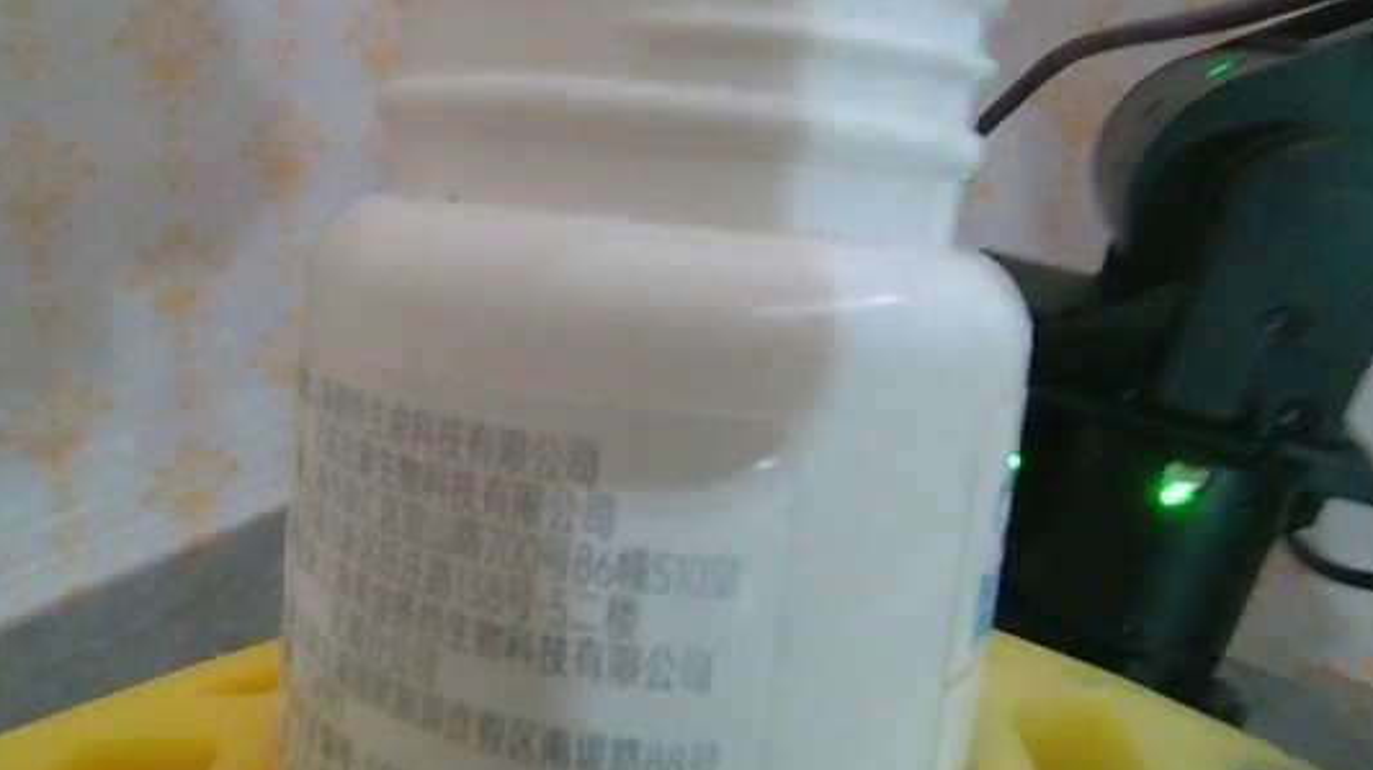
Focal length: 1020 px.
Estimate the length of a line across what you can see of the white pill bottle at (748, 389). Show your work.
Real size ≈ 4.2 cm
Endpoints: (302, 366), (1020, 404)
Size in the image = sqrt((1020 - 302)^2 + (404 - 366)^2) = 719 px
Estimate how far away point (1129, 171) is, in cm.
20.5
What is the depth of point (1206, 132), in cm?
19.3
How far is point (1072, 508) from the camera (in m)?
0.225
